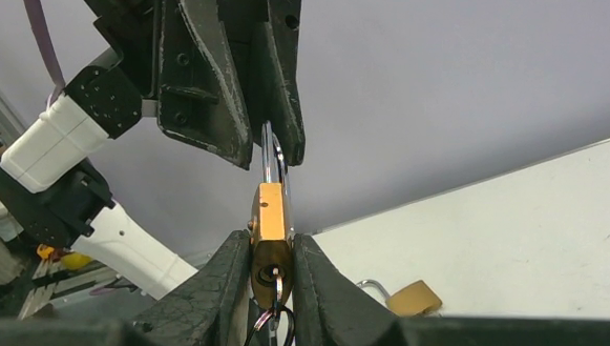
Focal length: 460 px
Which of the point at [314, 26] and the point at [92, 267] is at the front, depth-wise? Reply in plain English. Looks like the point at [314, 26].
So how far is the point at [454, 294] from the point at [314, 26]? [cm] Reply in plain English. roughly 45.0 centimetres
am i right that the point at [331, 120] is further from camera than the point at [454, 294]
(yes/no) yes
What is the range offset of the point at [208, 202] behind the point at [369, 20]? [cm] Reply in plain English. 16.1 centimetres, approximately.
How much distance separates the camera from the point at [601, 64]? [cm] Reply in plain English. Estimated at 79.0 centimetres.
